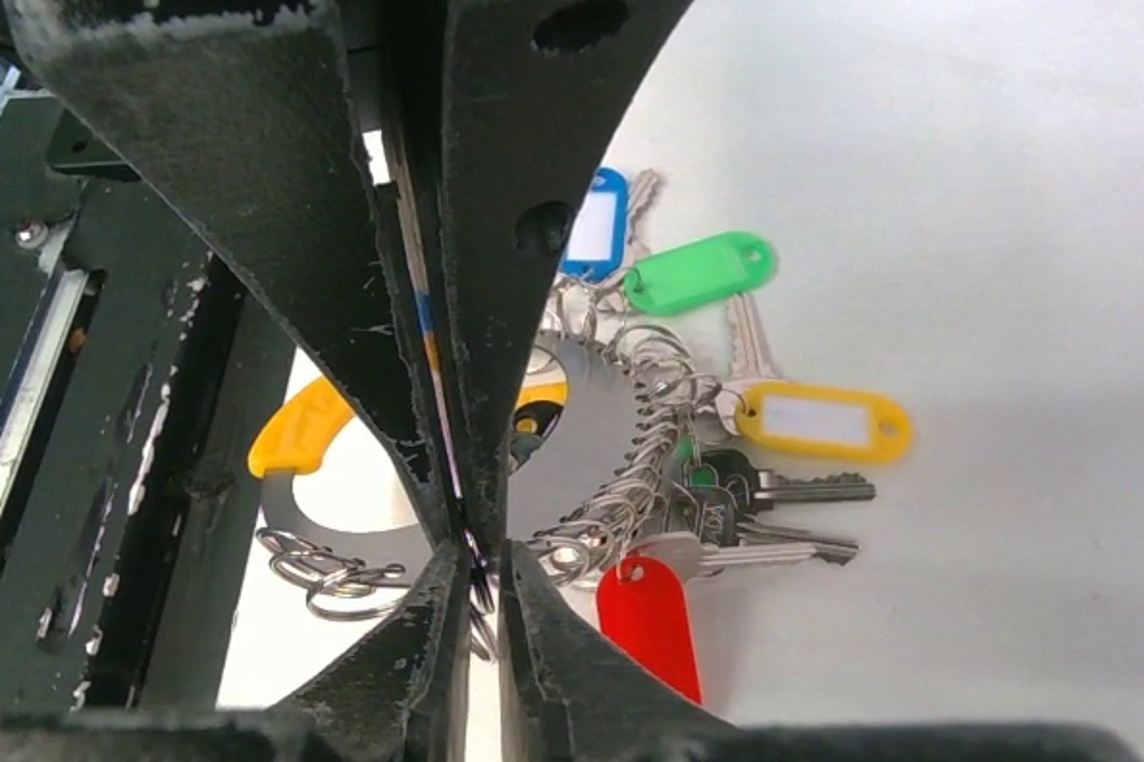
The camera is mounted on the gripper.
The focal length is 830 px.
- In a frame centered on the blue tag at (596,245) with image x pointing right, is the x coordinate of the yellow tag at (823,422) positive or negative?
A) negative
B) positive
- B)
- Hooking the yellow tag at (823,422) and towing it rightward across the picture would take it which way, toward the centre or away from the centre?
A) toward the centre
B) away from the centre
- B)
